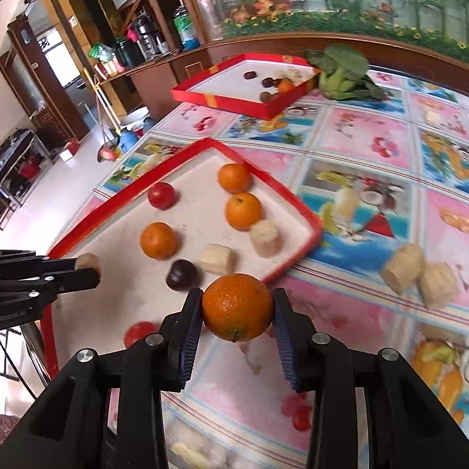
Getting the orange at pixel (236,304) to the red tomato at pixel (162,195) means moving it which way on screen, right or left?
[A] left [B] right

A

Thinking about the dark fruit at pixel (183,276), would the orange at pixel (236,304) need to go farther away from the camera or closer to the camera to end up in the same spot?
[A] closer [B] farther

B

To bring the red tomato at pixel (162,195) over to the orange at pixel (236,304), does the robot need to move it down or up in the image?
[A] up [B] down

B

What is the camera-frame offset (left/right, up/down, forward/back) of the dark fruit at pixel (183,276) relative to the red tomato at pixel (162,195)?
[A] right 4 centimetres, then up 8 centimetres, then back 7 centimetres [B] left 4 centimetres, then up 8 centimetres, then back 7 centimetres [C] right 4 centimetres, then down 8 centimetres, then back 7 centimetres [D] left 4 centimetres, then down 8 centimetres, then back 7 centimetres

C

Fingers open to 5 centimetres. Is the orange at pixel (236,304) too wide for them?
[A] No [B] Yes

A

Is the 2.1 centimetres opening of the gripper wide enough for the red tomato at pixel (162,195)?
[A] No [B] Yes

A

